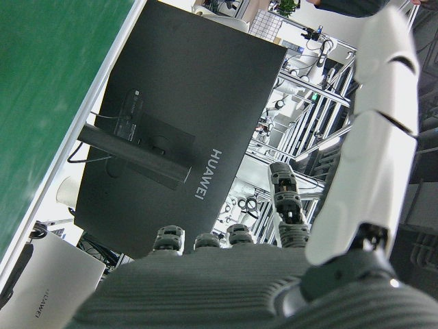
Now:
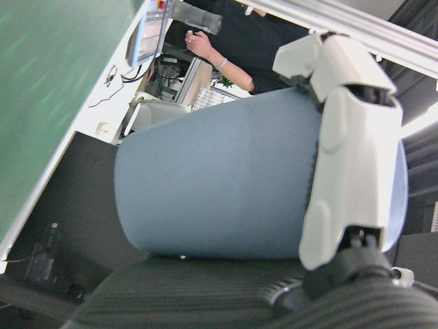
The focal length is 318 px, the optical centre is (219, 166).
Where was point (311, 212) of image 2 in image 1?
on the gripper
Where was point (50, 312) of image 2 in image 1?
[138, 160]
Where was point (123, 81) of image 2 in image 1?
out of view
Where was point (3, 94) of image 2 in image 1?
out of view
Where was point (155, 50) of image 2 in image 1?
out of view
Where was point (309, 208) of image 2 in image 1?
on the gripper
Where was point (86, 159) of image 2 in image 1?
[165, 27]
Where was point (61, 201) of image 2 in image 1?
[142, 69]
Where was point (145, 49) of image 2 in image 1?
out of view
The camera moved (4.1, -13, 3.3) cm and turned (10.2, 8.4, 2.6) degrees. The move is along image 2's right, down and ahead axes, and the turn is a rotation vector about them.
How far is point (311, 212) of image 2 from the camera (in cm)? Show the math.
Match in image 1: it moves with the camera, so can't triangulate
Depth ≈ 9.2 cm
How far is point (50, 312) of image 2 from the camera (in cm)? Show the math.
Match in image 1: (138, 160)
Lens distortion: small
Without the rotation = (138, 160) rotated by (-10.2, -8.4, -2.6) degrees = (86, 223)
Shift in y = 223 − 312 = -89 px
Pixels from centre = 223 − 166 = 57 px
Depth = (focal length × move down − pixels from centre × move ahead) / shift = (318 × (-13) − 57 × 3.3) / (-89) = (-4134 − 188.1) / (-89) = -4322.1 / (-89) = 48.6 cm
